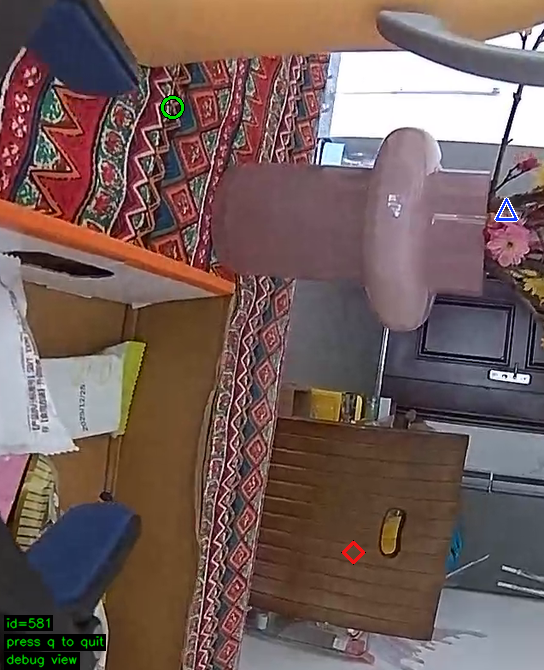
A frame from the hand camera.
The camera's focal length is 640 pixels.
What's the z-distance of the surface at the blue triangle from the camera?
40.0 cm
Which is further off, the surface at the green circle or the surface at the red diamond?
the surface at the red diamond
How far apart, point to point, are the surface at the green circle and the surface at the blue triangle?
23.1 cm
